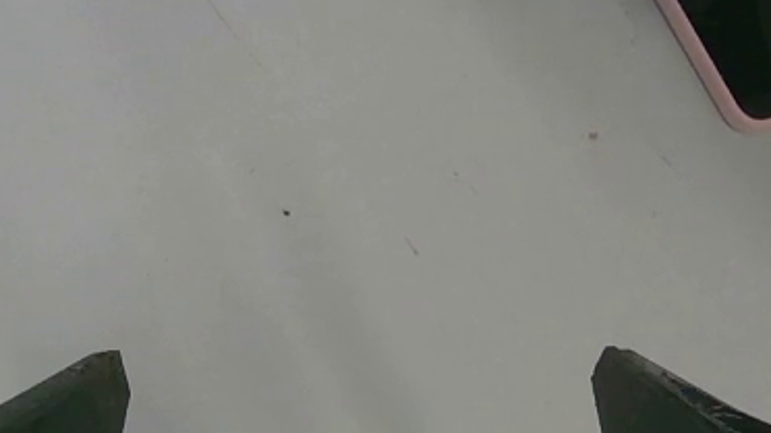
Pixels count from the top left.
**Question:** Between saying the phone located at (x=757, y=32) is on the photo's right and saying it is on the photo's left, which is accurate, the second or the first?
**Answer:** the first

**Question:** If an object sitting exactly at the photo's centre swapped places with the phone, which way would the phone move, left or right?
**Answer:** left

